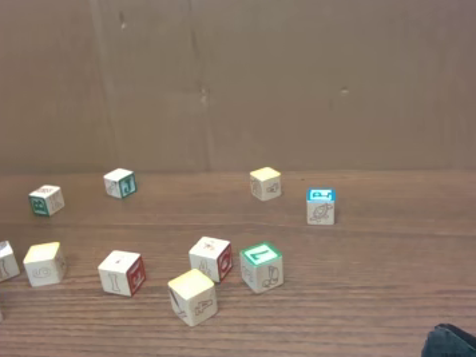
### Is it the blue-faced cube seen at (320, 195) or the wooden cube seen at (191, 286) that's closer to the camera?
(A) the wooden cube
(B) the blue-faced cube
A

